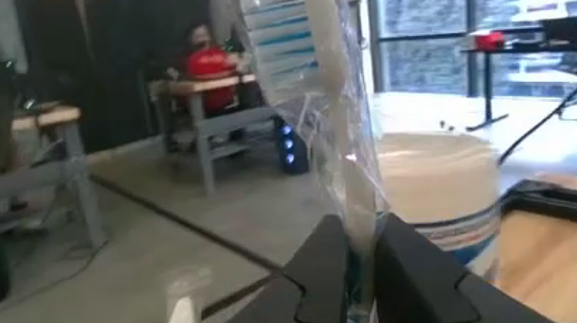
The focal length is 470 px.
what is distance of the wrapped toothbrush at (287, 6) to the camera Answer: About 0.10 meters.
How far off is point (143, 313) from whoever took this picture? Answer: That's 2.24 meters.
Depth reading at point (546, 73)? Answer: Around 4.02 meters.
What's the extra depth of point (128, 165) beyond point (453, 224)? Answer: It's 4.60 meters deeper.
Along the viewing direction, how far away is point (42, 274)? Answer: 2.78 meters, roughly.
